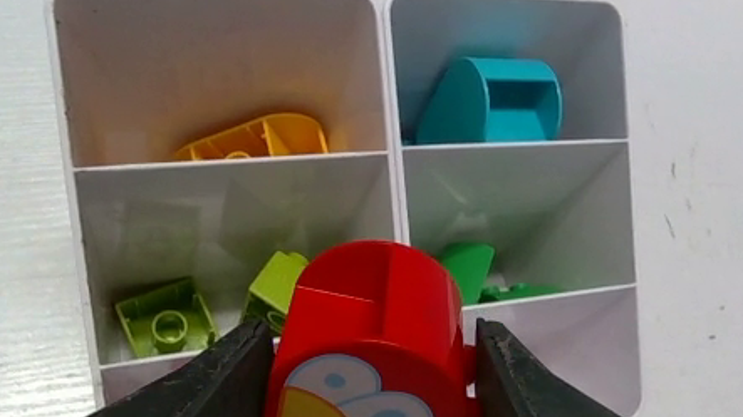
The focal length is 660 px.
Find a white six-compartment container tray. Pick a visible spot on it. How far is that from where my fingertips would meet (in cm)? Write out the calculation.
Where the fingertips would meet: pixel (373, 336), depth ~ 14.9 cm
White six-compartment container tray: pixel (161, 62), depth ~ 21.2 cm
Forward = object depth - fingertip depth = 21.2 - 14.9 = 6.3 cm
Right of the fingertips ~ -7.1 cm
Down from the fingertips ~ -8.1 cm
Total distance = sqrt(forward**2 + right**2 + down**2) = sqrt(6.3**2 + (-7.1)**2 + (-8.1)**2) = 12.5 cm
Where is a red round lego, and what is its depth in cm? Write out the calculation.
Position in the image: (369, 411)
Edge pixels: (270, 377), (476, 406)
Size in the image = sqrt((476 - 270)**2 + (406 - 377)**2) = 208 px
Physical size ~ 4.0 cm
Depth = focal length * physical size / size in the image = 660 * 4.0 / 208 = 12.7 cm
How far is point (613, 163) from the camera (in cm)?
25.4
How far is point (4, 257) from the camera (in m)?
0.272
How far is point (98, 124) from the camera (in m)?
0.224
